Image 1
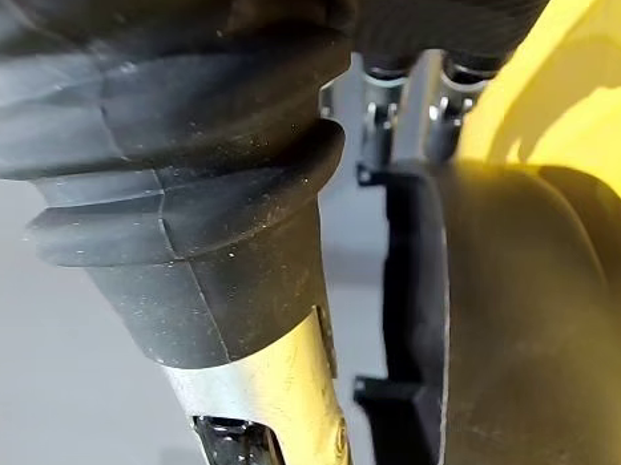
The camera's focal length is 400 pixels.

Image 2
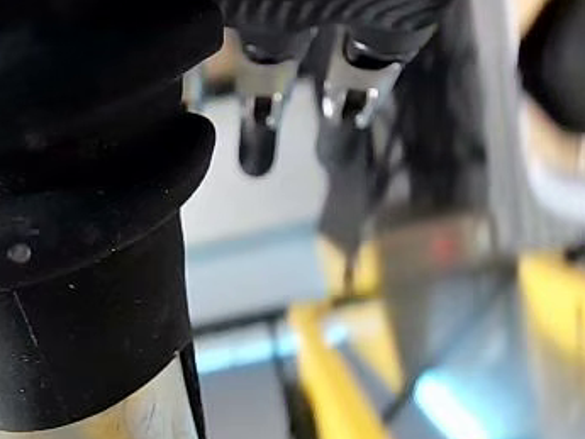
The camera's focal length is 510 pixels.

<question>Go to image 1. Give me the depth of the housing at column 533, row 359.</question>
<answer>12.5 cm</answer>
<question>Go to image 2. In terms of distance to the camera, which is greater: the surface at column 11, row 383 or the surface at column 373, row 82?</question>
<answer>the surface at column 373, row 82</answer>
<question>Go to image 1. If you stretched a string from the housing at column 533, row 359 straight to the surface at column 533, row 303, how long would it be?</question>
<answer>1.8 cm</answer>
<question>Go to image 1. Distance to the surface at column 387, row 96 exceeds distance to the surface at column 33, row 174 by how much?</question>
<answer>10.2 cm</answer>
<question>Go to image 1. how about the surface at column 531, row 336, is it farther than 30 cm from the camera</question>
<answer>no</answer>
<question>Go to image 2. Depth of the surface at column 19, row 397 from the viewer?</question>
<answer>6.8 cm</answer>
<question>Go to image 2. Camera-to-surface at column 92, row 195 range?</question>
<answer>5.8 cm</answer>
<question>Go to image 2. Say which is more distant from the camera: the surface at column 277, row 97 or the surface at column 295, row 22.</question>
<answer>the surface at column 277, row 97</answer>
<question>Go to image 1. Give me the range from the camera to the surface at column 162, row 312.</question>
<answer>7.3 cm</answer>
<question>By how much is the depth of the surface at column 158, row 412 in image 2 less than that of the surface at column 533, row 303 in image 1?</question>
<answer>4.7 cm</answer>
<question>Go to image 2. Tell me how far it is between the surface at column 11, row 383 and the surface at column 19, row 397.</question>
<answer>0.3 cm</answer>
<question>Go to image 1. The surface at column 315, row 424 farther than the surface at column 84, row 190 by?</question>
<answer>3.6 cm</answer>
